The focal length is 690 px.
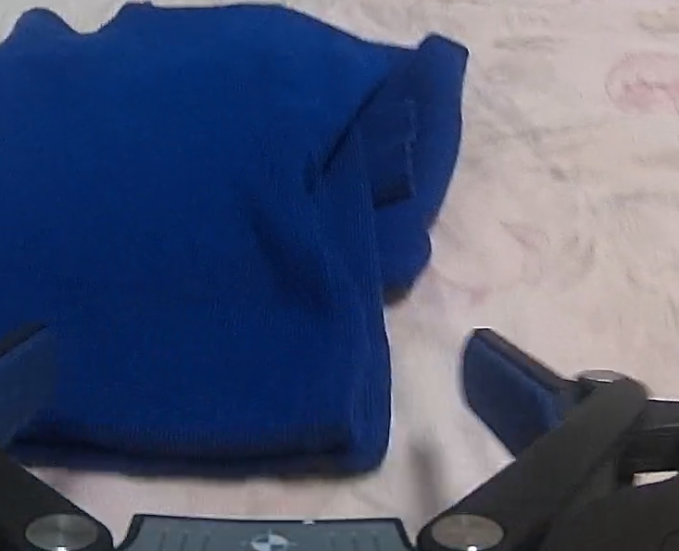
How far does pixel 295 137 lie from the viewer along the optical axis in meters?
0.246

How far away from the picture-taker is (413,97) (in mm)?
289

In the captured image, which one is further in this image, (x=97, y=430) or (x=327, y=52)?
(x=327, y=52)

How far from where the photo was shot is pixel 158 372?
196mm

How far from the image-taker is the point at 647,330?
0.703ft

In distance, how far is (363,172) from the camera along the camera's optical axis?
244 mm

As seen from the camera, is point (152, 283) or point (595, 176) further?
point (595, 176)

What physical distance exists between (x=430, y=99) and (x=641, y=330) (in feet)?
0.444

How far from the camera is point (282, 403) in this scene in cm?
18.5

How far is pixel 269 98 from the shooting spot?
27.2 cm

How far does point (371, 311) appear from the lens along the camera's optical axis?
0.209m

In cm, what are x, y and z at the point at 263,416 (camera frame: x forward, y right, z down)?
(18.3, -2.0, 3.8)

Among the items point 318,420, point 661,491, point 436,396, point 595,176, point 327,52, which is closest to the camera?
point 661,491

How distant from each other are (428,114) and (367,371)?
0.438ft

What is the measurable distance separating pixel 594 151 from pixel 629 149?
0.017 meters

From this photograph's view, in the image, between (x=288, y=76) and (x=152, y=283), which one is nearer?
(x=152, y=283)

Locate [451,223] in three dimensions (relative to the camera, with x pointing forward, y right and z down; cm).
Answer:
(26.1, 4.3, -1.9)

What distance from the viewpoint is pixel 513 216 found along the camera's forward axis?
261 millimetres

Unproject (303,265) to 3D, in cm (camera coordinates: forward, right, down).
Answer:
(21.3, -1.1, -0.3)

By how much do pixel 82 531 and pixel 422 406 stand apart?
0.153m

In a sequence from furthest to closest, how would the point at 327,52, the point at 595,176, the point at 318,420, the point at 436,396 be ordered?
1. the point at 327,52
2. the point at 595,176
3. the point at 436,396
4. the point at 318,420

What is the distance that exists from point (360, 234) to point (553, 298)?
70 mm

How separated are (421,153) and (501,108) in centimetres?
6.9
